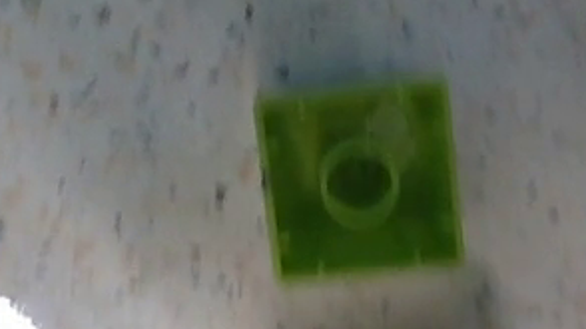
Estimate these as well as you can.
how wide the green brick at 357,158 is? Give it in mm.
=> 31 millimetres
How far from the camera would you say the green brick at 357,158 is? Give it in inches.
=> 5.1 inches
